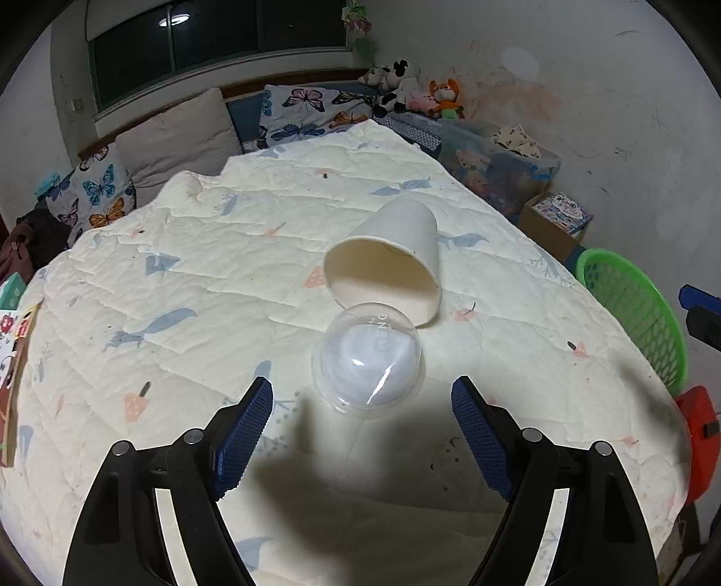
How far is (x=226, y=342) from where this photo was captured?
17.9cm

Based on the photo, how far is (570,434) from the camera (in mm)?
129

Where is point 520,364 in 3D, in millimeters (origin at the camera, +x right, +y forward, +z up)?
(112, 168, -49)

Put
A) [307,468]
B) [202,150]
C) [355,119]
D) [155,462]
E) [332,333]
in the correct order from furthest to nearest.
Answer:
[355,119]
[202,150]
[332,333]
[307,468]
[155,462]

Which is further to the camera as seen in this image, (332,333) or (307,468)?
(332,333)

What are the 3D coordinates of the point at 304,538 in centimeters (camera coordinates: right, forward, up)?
(-2.8, 9.8, -12.4)

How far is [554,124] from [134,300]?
1263mm

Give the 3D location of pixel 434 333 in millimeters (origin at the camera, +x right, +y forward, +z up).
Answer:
(51, 187, -28)

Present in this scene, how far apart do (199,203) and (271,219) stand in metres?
0.131

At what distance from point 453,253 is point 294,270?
142 mm

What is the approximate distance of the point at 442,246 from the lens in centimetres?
25.1

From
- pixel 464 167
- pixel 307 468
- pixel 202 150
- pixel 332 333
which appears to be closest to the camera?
pixel 307 468

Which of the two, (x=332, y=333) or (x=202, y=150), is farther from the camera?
(x=202, y=150)

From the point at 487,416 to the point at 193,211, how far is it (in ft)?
1.226

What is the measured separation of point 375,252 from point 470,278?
108 millimetres

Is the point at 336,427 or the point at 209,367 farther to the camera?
the point at 209,367

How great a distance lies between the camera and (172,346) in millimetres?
174

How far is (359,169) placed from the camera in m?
0.363

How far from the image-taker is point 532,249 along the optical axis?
0.825ft

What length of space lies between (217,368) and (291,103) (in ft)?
4.635

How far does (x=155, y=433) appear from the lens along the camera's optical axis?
5.04 inches

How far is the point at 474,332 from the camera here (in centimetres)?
18.7

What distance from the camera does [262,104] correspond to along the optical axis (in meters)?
1.121
